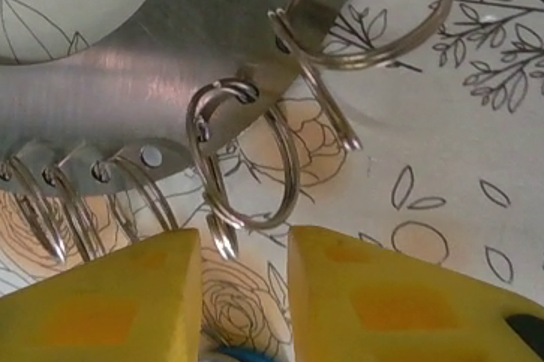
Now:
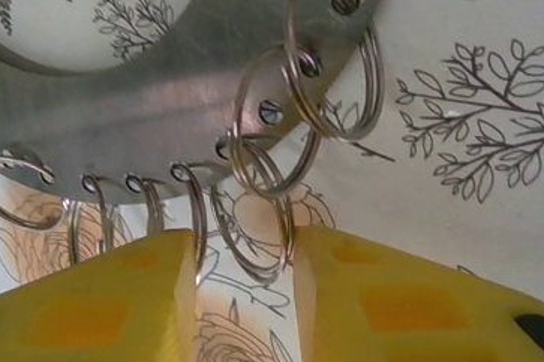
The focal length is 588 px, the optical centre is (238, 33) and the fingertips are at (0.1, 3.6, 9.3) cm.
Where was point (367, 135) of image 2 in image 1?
[397, 47]
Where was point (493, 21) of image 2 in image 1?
out of view
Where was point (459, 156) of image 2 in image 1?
[492, 64]
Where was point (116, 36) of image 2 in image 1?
out of view
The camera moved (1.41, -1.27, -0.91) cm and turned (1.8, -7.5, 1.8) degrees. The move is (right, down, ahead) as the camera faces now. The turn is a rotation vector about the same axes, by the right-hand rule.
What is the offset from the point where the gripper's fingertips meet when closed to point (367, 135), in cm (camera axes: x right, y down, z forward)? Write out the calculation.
Match in image 1: (397, 47)
Lens distortion: small
With the camera's turn undone = (397, 47) rotated by (-1.8, 7.5, -1.8) degrees = (484, 60)
Disparity in x = 484 - 367 = 117 px
Pixels from centre = 484 - 238 = 246 px
Depth = (focal length * move right - pixels from centre * move ahead) / disparity = (588 * 1.41 - 246 * (-0.91)) / 117 = (829.08 - (-223.86)) / 117 = 1052.94 / 117 = 9.0 cm
Right of the camera = (x - centre x) * depth / focal length = (367 - 238) * 9.0 / 588 = 2.0 cm
Down from the camera = (y - centre y) * depth / focal length = (135 - 33) * 9.0 / 588 = 1.6 cm
Offset = (right, down, depth) - fingertips = (2.0, 1.6, 9.0) - (0.1, 3.6, 9.3) = (1.9, -2.0, -0.3) cm
Would closing now pinch that exact spot? no
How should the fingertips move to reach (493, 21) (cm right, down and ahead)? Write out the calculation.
Match in image 1: out of view, so can't triangulate
Depth by eye ≈ 8.0 cm
Right of the camera = (x - centre x) * depth / focal length = (493 - 238) * 8.0 / 588 = 3.5 cm
Down from the camera = (y - centre y) * depth / focal length = (21 - 33) * 8.0 / 588 = -0.2 cm
Offset = (right, down, depth) - fingertips = (3.5, -0.2, 8.0) - (0.1, 3.6, 9.3) = (3.4, -3.8, -1.3) cm
Would closing now pinch that exact spot? no
